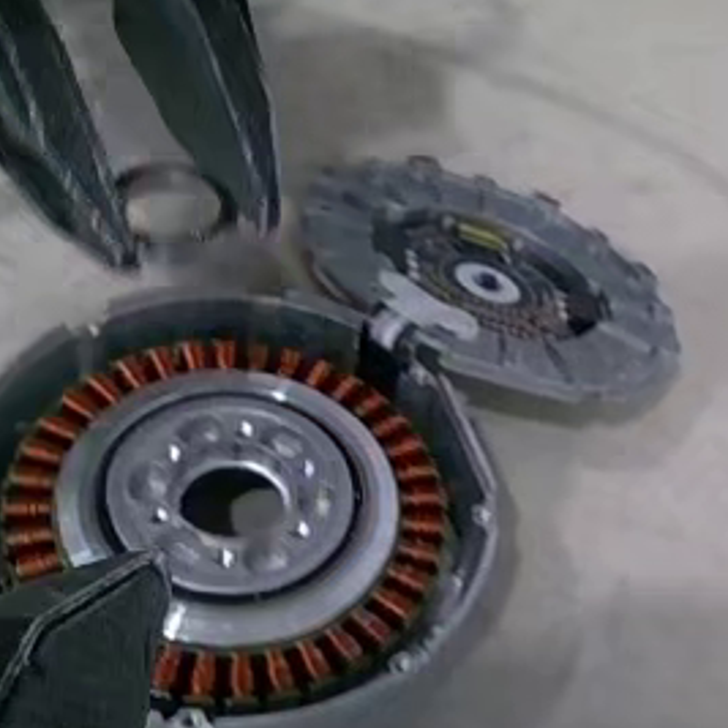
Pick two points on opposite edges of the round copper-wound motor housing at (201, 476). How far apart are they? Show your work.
Actual size ≈ 9.3 cm
Opposite edges: (25, 355), (449, 647)
Size in the image = √((449 - 25)² + (647 - 355)²) = 515 px
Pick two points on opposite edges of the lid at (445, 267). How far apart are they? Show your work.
Actual size ≈ 8.9 cm
Opposite edges: (301, 222), (678, 341)
Size in the image = √((678 - 301)² + (341 - 222)²) = 395 px
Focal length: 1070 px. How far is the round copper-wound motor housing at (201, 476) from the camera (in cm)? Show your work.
Distance = focal length · actual size / size in the image = 1070 · 9.3 / 515 = 19.3 cm
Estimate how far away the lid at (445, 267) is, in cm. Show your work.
Distance = focal length · actual size / size in the image = 1070 · 8.9 / 395 = 24.1 cm
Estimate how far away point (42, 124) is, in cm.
14.3
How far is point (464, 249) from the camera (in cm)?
25.5
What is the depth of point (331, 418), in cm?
20.3
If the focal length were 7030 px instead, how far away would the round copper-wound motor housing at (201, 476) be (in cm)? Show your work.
Distance = focal length · actual size / size in the image = 7030 · 9.3 / 515 = 126.9 cm
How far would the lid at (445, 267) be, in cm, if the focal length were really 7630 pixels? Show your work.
Distance = focal length · actual size / size in the image = 7630 · 8.9 / 395 = 171.9 cm
